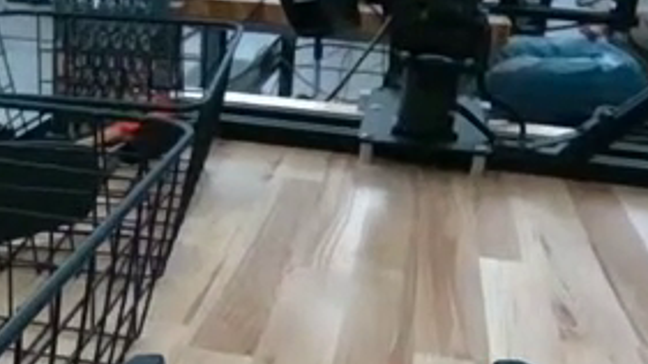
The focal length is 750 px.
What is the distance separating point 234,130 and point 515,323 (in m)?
0.402

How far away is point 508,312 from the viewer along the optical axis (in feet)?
1.574

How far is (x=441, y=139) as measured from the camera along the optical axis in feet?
2.454

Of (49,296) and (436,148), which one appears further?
(436,148)

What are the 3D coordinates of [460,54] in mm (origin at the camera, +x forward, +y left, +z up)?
(704, -120, 113)

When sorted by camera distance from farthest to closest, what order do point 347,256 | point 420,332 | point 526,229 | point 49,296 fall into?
point 526,229 > point 347,256 > point 420,332 > point 49,296

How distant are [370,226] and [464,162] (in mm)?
186

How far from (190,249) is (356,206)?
158 mm

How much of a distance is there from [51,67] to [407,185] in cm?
35.4

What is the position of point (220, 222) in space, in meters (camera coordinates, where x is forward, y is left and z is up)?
(0.572, 0.081, -0.032)

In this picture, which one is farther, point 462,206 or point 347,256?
point 462,206

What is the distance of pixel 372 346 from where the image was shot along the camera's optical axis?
42.8 centimetres

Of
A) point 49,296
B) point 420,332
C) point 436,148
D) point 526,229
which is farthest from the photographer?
point 436,148

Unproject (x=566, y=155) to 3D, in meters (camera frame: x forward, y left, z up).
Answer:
(0.741, -0.229, 0.023)

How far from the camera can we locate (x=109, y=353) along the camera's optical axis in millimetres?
394

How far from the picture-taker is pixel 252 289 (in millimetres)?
481

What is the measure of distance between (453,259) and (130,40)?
35.8 centimetres

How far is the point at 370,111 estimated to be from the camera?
800 mm

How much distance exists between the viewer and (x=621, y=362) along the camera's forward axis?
17.12 inches

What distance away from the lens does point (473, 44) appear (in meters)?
0.688

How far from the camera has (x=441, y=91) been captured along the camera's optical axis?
73.2cm

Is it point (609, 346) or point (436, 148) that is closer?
point (609, 346)

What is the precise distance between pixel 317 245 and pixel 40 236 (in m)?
0.200
